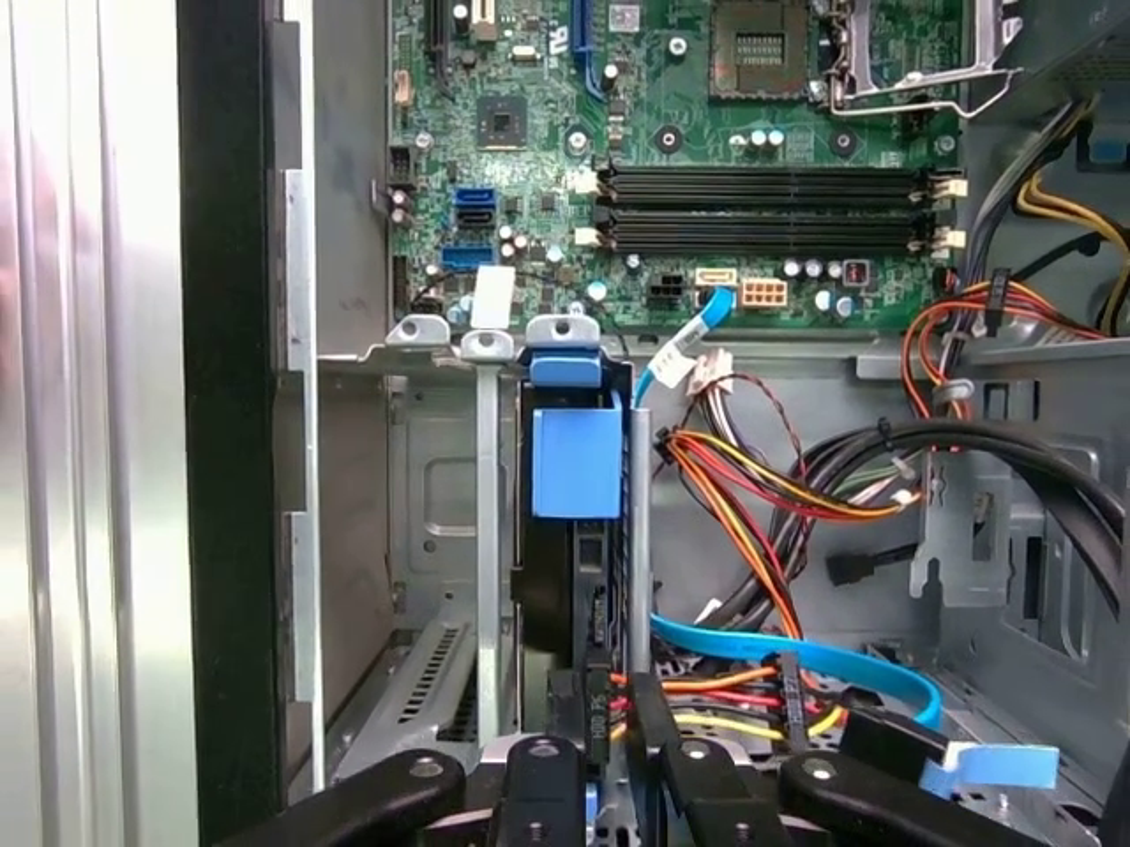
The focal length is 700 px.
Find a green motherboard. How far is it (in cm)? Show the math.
Location: (516, 104)
Edges: (391, 164), (954, 164)
Apparent size = 954 - 391 = 563 px
Actual size ≈ 24.1 cm
Distance = focal length · actual size / apparent size = 700 · 24.1 / 563 = 30.0 cm
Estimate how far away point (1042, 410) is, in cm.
24.6
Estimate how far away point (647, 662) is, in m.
0.179
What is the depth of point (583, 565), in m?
0.173
